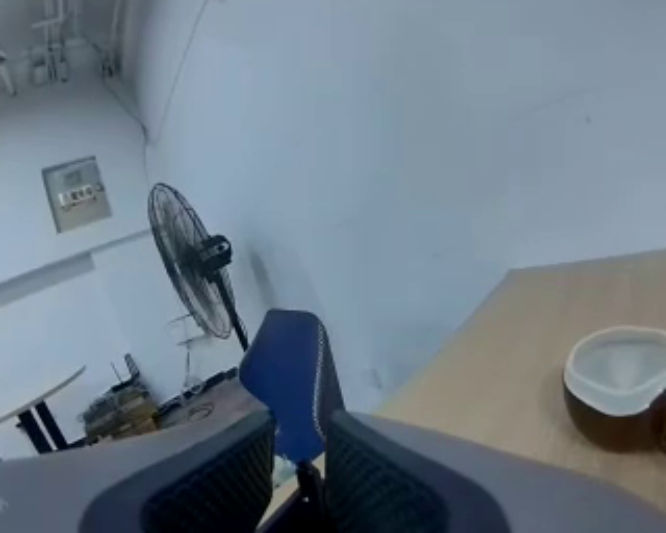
Input: How far into the scene is the spot at (132,9), counting from the camera in metres? Leave out the unit.
Output: 1.71
Input: what depth is the spot at (7,305) at
Measure in metres. Leave out the unit.
Output: 1.74
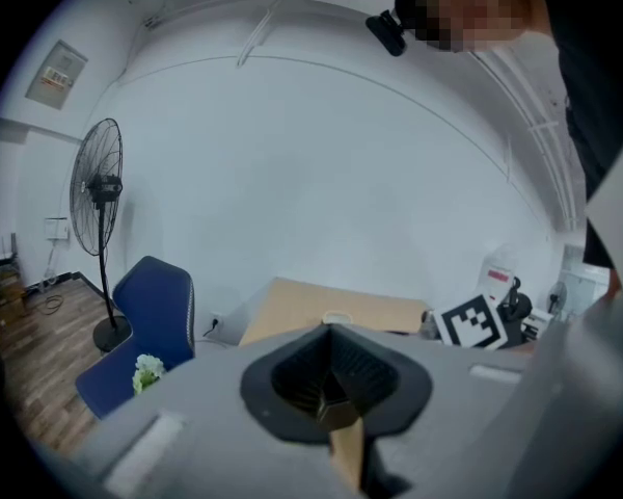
Input: How far into the scene is the spot at (304,276), counting from the camera in metres? Leave out the unit.
Output: 0.87
Input: what depth is the spot at (322,159) at
Measure in metres. Leave out the unit.
Output: 0.80
